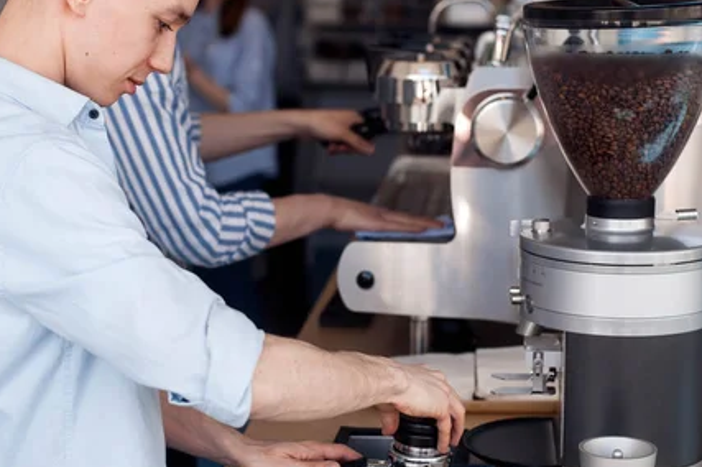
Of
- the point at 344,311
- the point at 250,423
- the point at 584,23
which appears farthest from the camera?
the point at 344,311

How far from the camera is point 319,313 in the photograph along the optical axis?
2649mm

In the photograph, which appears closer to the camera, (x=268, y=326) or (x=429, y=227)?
(x=429, y=227)

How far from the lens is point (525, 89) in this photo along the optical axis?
206cm

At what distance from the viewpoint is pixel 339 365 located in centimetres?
140

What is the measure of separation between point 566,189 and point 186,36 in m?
3.93

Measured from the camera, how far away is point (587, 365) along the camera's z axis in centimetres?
164

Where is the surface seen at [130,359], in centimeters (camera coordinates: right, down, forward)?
(-22, 12, 128)

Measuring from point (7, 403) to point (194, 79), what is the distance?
13.9 ft

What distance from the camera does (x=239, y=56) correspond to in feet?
18.9

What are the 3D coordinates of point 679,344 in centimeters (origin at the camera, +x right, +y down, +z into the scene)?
(41, 14, 163)

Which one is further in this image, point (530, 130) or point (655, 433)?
point (530, 130)

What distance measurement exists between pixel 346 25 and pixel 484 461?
605 cm

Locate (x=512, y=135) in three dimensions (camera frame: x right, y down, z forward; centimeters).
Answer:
(26, -15, 209)

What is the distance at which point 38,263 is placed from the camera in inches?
50.5

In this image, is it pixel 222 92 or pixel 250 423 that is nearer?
pixel 250 423

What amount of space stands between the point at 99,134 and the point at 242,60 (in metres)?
4.31

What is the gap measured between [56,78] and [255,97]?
4299mm

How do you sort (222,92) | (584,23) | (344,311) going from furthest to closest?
(222,92), (344,311), (584,23)

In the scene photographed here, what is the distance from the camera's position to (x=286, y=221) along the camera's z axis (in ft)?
7.78

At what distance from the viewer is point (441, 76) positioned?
2.23 metres

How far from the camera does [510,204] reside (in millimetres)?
2122

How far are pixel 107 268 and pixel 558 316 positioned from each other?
2.06 ft
